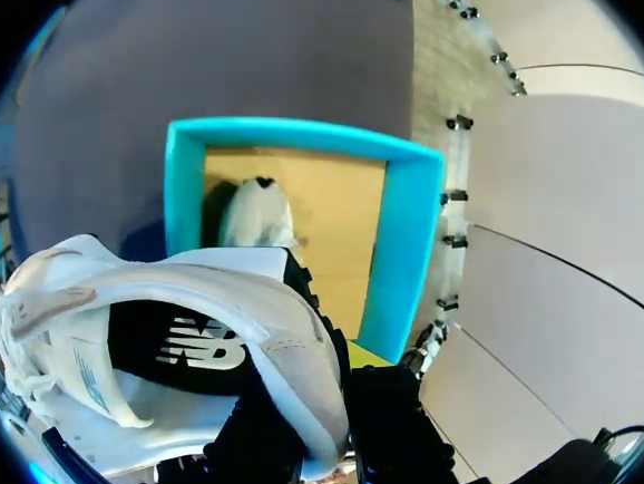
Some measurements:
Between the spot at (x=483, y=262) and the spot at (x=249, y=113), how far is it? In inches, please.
58 in
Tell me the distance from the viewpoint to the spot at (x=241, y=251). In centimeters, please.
14 cm
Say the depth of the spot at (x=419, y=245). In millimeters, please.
290 mm
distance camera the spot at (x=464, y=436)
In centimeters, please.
107 cm
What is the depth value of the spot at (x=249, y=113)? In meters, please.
0.30 m
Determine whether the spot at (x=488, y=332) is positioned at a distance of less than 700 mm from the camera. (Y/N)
N
